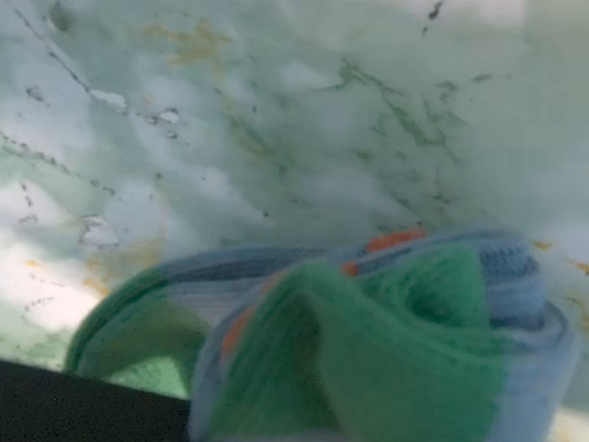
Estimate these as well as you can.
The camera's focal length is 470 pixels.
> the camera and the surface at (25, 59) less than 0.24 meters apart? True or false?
True
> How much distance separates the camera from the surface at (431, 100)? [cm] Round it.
That's 9 centimeters.
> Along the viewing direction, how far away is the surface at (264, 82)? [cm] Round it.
Estimated at 11 centimeters.
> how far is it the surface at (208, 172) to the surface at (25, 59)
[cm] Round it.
Around 6 centimeters, point to point.
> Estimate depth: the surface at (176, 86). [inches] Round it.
About 5 inches from the camera.
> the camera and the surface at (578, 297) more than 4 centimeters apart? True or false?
True
